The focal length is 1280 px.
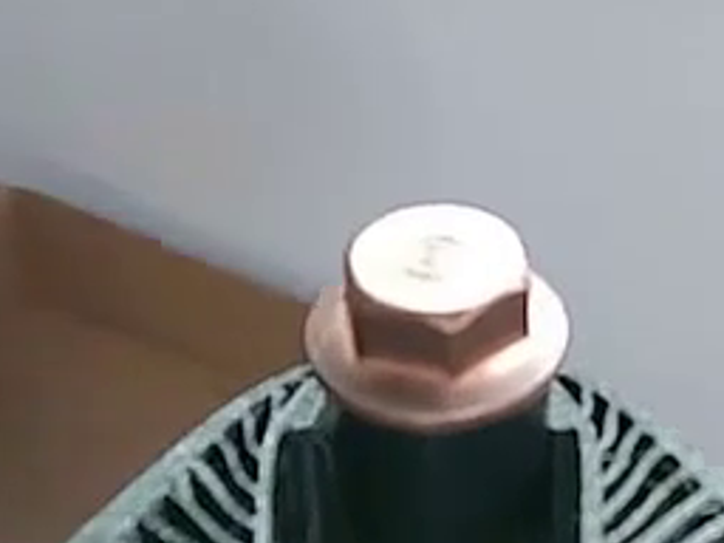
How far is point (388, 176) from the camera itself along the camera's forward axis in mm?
371

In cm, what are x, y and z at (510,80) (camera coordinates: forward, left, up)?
(33.6, -3.9, 5.0)

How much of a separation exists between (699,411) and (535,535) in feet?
0.924

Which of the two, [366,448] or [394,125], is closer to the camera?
[366,448]

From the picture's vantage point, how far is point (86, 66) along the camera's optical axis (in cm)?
38.5

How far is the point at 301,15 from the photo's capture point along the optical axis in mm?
346

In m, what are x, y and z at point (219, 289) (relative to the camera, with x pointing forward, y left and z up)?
(0.387, 0.041, -0.005)

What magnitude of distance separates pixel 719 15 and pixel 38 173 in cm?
22.1

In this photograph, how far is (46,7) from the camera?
375 mm

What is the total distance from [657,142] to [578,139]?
0.071ft

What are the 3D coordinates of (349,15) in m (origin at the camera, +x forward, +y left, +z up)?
(0.340, 0.004, 0.068)

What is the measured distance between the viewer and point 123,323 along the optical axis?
0.385 meters

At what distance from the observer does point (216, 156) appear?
38.7 cm

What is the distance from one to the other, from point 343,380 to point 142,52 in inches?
10.83

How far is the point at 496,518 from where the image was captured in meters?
0.120

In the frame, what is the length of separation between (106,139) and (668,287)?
174mm

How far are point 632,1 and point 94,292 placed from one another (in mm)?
178

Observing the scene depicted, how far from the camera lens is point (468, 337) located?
11.0 centimetres

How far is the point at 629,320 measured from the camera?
1.239 feet
